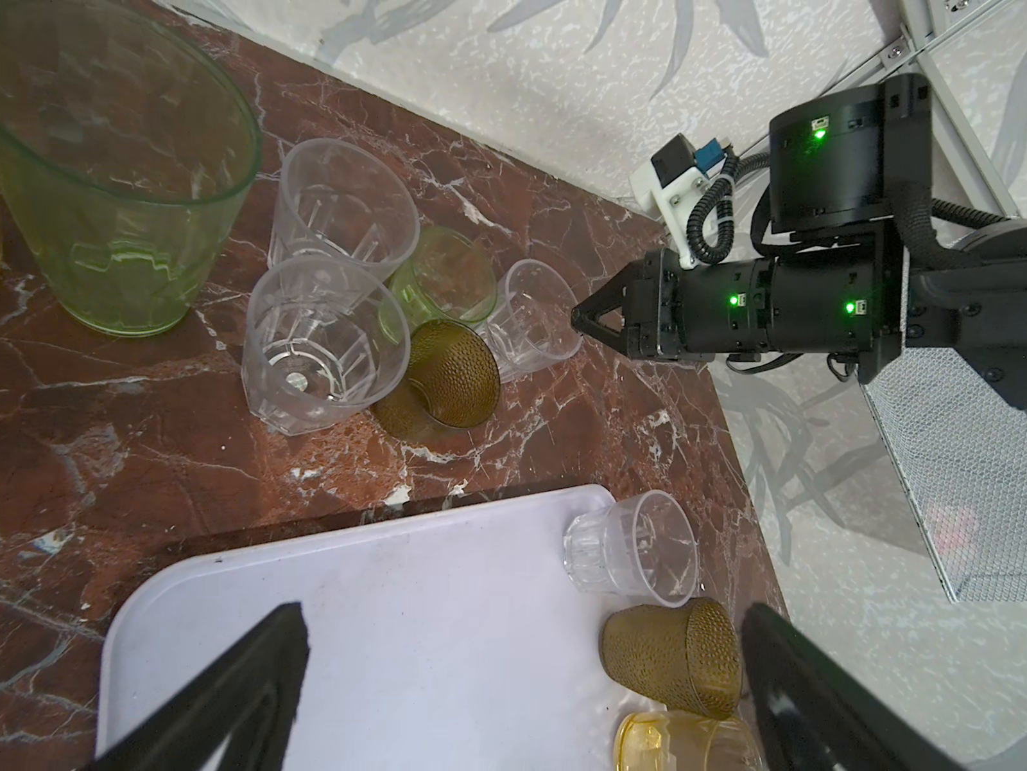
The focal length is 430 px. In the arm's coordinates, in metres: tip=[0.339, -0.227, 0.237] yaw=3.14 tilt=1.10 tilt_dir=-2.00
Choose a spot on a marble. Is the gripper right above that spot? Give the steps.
Marble: pixel (100, 464)
Going straight down, the gripper lands at: (275, 630)
Gap right in the image ≈ -0.100 m
Gap up in the image ≈ 0.073 m
Image right, in the arm's axes = (cos(yaw), sin(yaw)) = (cos(3.14), sin(3.14)) = (-1.000, 0.002)
Image up, in the arm's axes = (-sin(yaw), cos(yaw)) = (-0.002, -1.000)
Move = gap right * image right + gap up * image up = -0.100 * (-1.000, 0.002) + 0.073 * (-0.002, -1.000) = (0.100, -0.073) m
Target = tip + move = (0.339, -0.227) + (0.100, -0.073) = (0.439, -0.300) m
Distance to move = sqrt(0.100^2 + (-0.073)^2) = 0.124 m
Lined up (within 0.02 m)? 0.124 >= 0.02, so no
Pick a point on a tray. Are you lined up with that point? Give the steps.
Tray: pixel (455, 676)
Going straight down, the gripper lands at: (275, 630)
Gap right in the image ≈ 0.119 m
Gap up in the image ≈ -0.028 m
Image right, in the arm's axes = (cos(yaw), sin(yaw)) = (cos(3.14), sin(3.14)) = (-1.000, 0.002)
Image up, in the arm's axes = (-sin(yaw), cos(yaw)) = (-0.002, -1.000)
Move = gap right * image right + gap up * image up = 0.119 * (-1.000, 0.002) + (-0.028) * (-0.002, -1.000) = (-0.119, 0.028) m
Target = tip + move = (0.339, -0.227) + (-0.119, 0.028) = (0.220, -0.199) m
Distance to move = sqrt((-0.119)^2 + 0.028^2) = 0.122 m
Lined up (within 0.02 m)? 0.122 >= 0.02, so no
